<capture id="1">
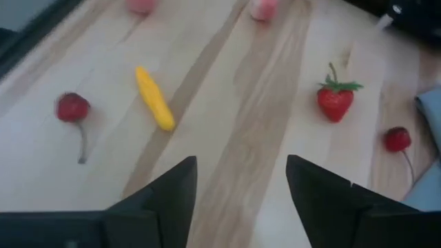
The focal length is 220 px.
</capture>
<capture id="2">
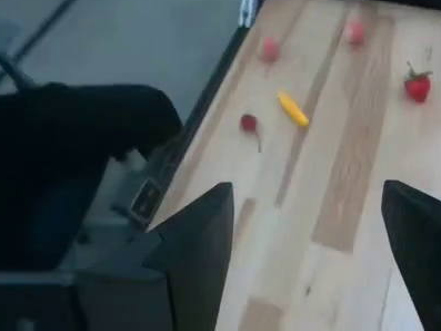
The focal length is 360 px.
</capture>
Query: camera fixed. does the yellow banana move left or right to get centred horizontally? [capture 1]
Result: Right
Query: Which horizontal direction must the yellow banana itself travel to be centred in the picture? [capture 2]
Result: Left
